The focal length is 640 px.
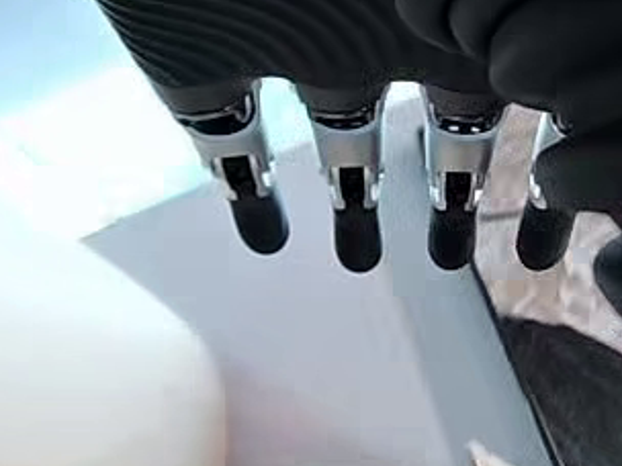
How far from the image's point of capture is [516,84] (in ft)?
0.198

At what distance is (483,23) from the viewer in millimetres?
60

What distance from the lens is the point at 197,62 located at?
103 millimetres

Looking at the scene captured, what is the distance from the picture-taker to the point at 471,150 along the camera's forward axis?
0.157 metres

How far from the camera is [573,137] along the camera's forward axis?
0.059m

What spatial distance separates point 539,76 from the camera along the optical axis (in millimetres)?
57

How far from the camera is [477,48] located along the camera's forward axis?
0.210 ft

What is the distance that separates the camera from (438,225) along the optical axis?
0.579 ft
